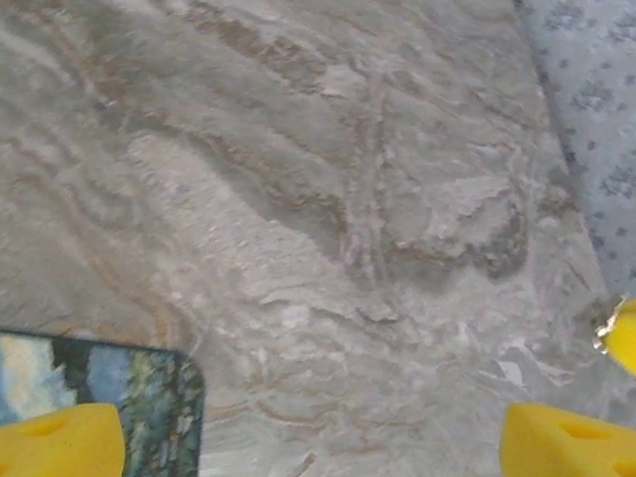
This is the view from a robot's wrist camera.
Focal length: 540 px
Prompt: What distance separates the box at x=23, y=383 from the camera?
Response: Close to 7.2 in.

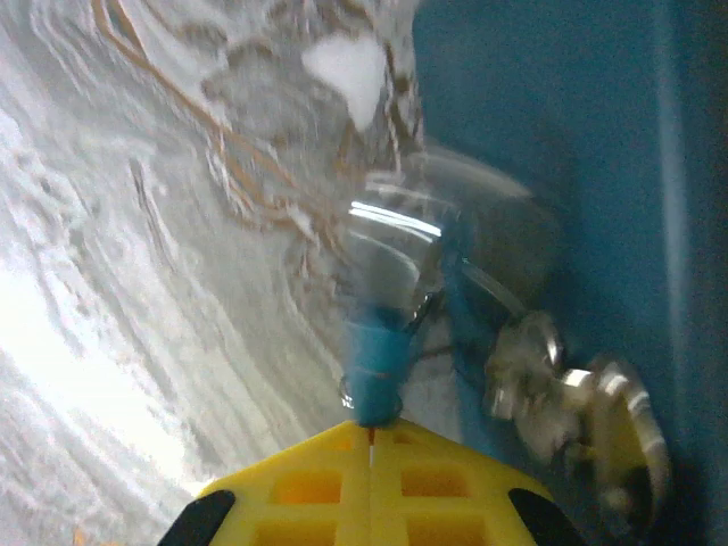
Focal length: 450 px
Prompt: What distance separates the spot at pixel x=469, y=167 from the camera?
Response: Close to 4.0 in.

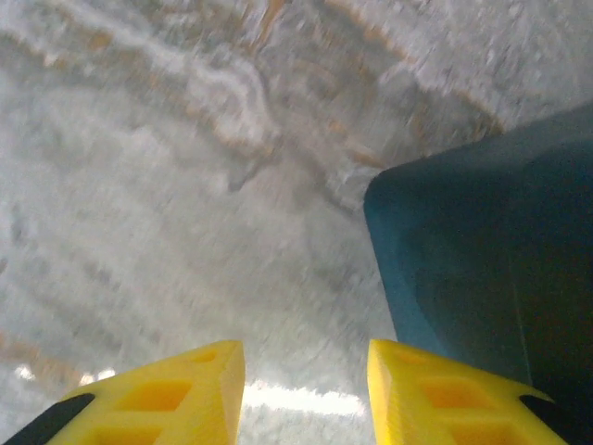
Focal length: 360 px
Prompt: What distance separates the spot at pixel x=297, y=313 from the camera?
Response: Close to 4.5 in.

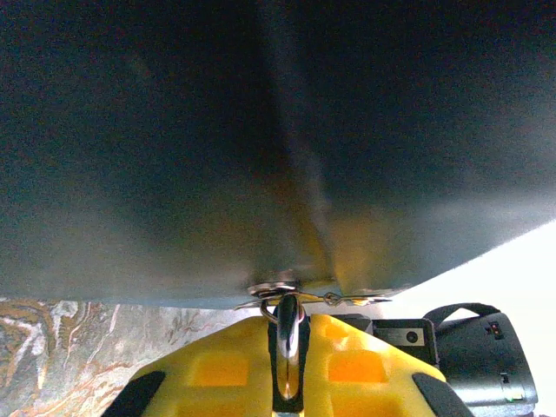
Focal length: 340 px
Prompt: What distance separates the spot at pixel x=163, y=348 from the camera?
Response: Close to 5.6 in.

